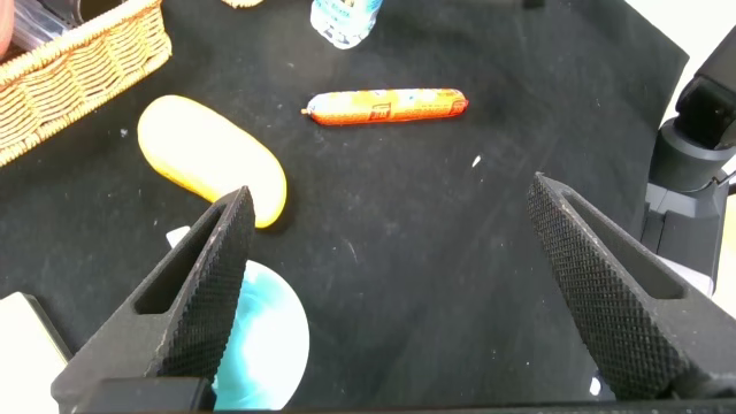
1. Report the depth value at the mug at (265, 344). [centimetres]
~24.9 centimetres
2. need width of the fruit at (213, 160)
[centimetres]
~5.5 centimetres
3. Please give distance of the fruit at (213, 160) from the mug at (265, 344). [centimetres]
~12.9 centimetres
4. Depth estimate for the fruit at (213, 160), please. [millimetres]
~254 millimetres
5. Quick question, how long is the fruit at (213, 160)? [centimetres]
~11.3 centimetres
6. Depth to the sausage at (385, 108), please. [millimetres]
~343 millimetres
